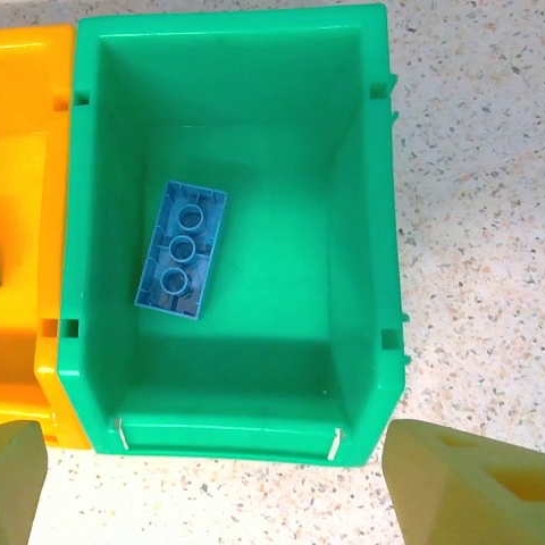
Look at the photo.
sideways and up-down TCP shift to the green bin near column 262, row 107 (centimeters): right by 2.6, then up by 5.0
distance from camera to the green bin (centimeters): 22.8
